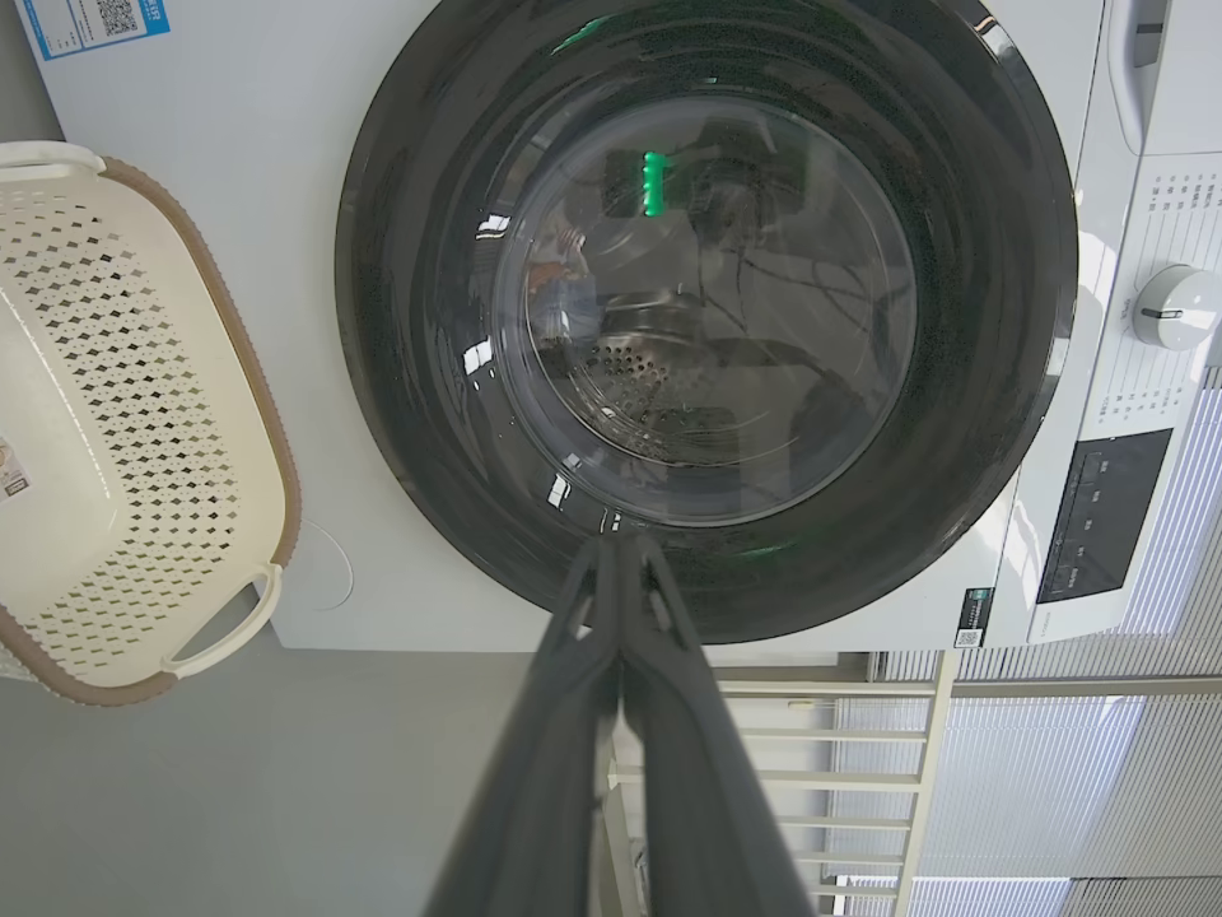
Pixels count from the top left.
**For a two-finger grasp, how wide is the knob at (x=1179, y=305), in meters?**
0.049

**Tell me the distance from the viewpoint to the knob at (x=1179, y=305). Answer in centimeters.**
36.7

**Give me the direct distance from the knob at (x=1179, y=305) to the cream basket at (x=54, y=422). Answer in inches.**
29.7

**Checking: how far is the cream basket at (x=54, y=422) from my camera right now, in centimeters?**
42.9

